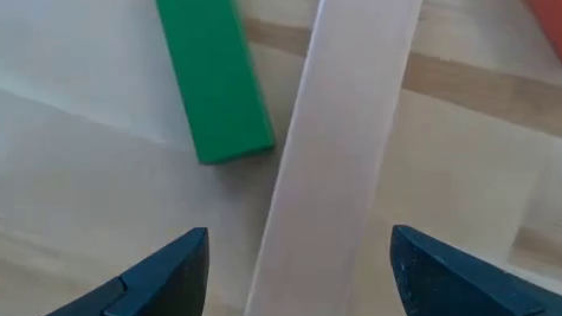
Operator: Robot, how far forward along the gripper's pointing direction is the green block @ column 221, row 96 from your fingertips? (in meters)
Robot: approximately 0.027 meters
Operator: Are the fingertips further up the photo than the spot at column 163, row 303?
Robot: yes
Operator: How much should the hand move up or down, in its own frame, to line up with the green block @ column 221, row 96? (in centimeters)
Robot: 3.7 centimeters up
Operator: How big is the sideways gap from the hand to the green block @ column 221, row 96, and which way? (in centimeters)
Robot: 2.5 centimeters to the left
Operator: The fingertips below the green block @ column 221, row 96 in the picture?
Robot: yes
